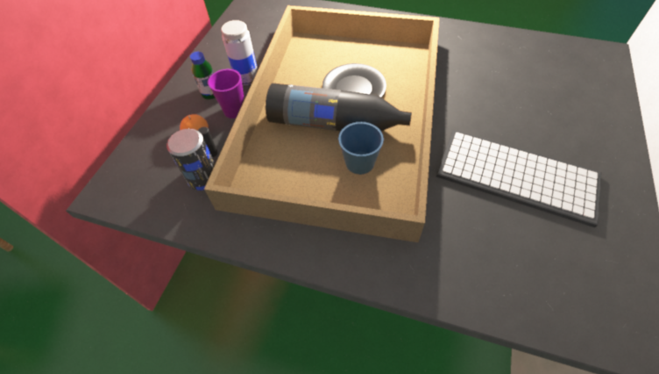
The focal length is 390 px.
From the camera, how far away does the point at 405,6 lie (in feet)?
8.393

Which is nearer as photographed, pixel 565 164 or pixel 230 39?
pixel 565 164

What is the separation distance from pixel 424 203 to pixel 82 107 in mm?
866

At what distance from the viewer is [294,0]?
119.7 centimetres

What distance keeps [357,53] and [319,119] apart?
1.006 ft

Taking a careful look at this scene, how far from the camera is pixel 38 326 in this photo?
58.62 inches

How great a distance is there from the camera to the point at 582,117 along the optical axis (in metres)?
0.889

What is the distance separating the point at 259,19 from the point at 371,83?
0.428 meters

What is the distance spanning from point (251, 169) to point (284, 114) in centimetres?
13.7

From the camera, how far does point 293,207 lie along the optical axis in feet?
2.353

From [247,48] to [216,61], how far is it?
181 millimetres

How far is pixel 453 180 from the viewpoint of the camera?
31.34 inches

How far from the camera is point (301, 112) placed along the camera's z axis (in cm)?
83.6

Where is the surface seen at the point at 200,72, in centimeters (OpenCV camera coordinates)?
(-29.7, -26.3, 89.9)

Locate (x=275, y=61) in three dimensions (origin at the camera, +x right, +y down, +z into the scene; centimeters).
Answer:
(-13.5, -31.4, 98.2)

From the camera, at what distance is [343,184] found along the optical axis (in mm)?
807

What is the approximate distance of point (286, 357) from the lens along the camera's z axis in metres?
1.395

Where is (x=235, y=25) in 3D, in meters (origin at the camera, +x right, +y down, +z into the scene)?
(-0.214, -0.367, 0.886)

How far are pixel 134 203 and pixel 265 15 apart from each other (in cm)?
67.9

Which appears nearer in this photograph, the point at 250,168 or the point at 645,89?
the point at 250,168
